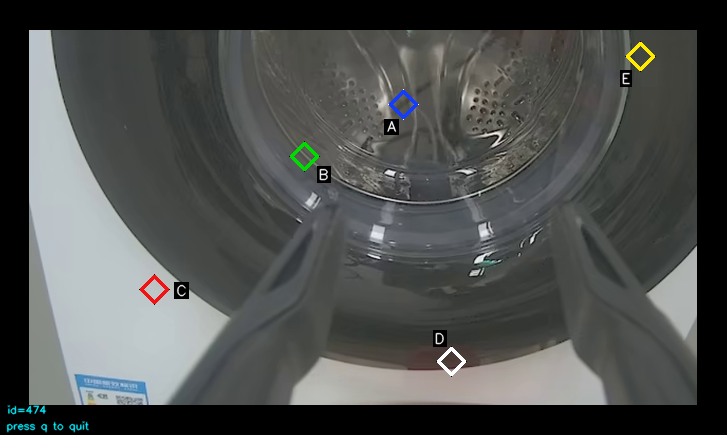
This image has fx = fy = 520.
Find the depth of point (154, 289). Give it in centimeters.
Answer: 50.9 cm
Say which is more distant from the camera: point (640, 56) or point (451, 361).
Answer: point (451, 361)
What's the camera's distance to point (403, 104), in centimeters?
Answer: 44.6 cm
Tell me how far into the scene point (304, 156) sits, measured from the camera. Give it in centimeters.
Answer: 46.8 cm
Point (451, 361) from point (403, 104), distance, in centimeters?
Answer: 23.8 cm
